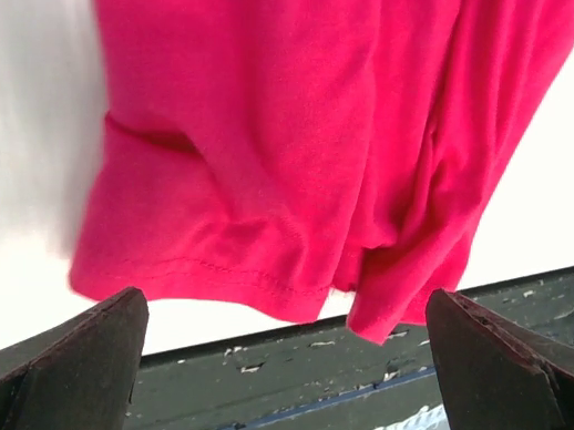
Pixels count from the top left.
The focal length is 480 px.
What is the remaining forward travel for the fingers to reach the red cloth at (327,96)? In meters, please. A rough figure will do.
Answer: 0.07
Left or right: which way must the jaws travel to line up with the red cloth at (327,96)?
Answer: right
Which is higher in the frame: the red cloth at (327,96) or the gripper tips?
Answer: the red cloth at (327,96)
